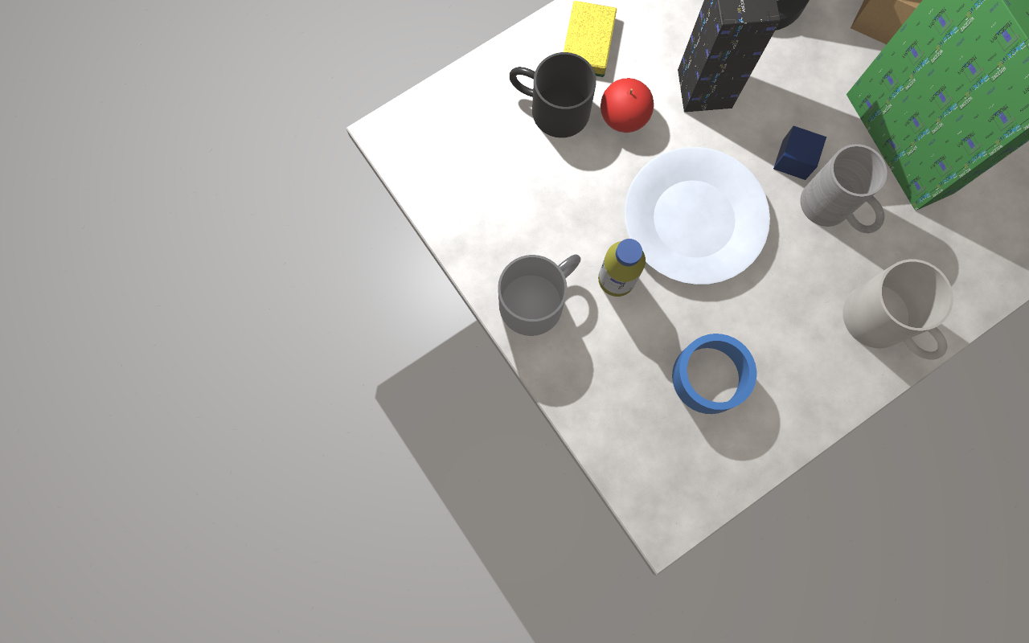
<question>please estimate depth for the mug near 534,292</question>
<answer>41.8 in.</answer>
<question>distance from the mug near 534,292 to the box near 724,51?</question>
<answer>14.7 in.</answer>
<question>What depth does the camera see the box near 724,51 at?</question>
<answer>38.4 in.</answer>
